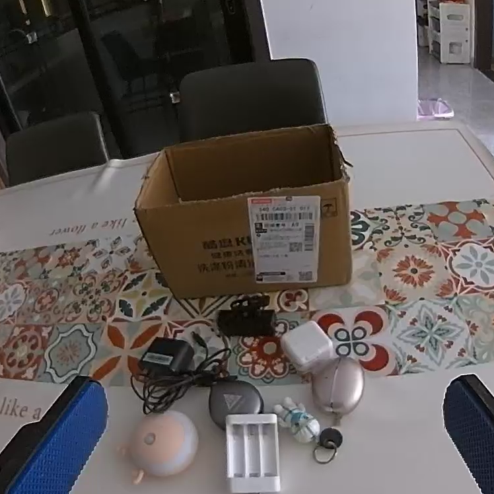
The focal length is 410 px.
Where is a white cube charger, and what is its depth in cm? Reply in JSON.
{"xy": [307, 347], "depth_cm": 41.2}
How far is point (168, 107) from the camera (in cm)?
175.0
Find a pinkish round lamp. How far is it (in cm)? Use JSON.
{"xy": [164, 443], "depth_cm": 35.0}
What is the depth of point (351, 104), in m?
1.614
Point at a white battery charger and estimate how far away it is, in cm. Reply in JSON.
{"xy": [253, 453], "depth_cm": 34.6}
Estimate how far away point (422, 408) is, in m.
0.369
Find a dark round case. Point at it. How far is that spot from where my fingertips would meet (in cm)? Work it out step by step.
Where the fingertips would meet: pixel (278, 375), depth ≈ 12.9 cm
Dark round case: pixel (234, 403), depth ≈ 37.9 cm
Ahead = object depth − fingertip depth = 37.9 − 12.9 = 25.0 cm
Right of the fingertips ≈ -4.0 cm
Down from the fingertips ≈ 10.0 cm
Total distance = √(ahead² + right² + down²) = √(25.0² + (-4.0)² + 10.0²) = 27.2 cm
